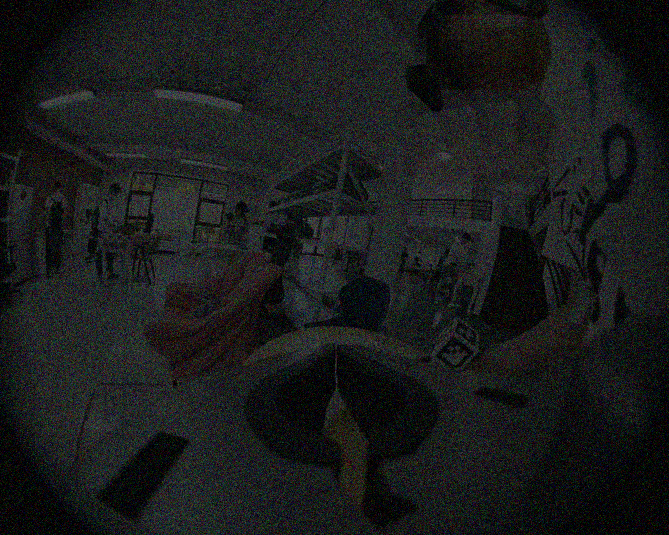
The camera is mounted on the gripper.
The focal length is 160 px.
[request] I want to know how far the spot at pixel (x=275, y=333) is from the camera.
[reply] approximately 5.1 feet
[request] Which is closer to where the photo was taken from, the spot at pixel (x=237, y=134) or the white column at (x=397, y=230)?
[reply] the white column at (x=397, y=230)
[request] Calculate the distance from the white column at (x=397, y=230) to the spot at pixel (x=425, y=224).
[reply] approximately 20.2 feet
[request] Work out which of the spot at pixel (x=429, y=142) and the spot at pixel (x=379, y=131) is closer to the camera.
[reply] the spot at pixel (x=379, y=131)
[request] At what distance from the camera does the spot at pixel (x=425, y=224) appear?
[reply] approximately 20.2 feet
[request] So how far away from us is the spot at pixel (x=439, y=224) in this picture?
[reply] approximately 18.8 feet
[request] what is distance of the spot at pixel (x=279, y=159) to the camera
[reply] approximately 11.3 feet
